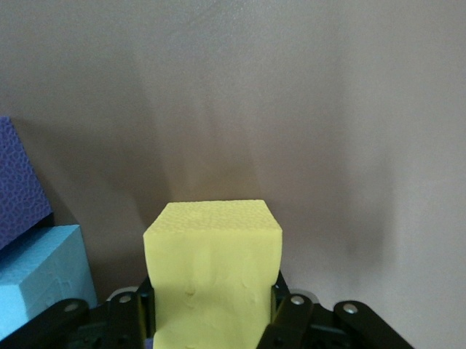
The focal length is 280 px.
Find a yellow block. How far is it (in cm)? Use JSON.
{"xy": [214, 251], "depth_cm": 12.4}
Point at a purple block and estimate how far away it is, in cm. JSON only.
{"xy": [25, 205], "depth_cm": 15.2}
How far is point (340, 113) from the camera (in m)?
0.170
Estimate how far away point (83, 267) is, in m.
0.177
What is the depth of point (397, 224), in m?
0.195
